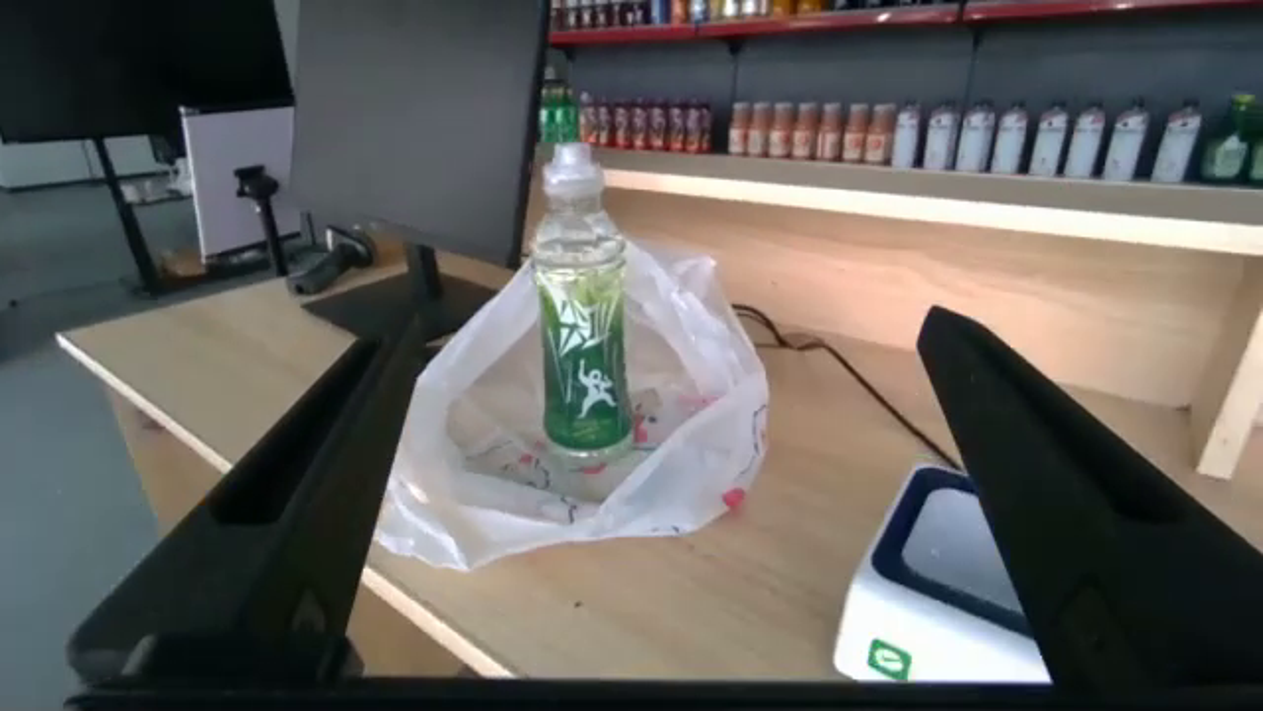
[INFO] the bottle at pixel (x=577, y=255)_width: 2.2 in
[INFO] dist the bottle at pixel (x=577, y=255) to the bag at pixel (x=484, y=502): 6.6 in
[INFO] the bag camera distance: 16.2 in
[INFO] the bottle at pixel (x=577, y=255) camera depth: 16.5 in
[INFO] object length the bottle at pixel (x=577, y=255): 8.9 in
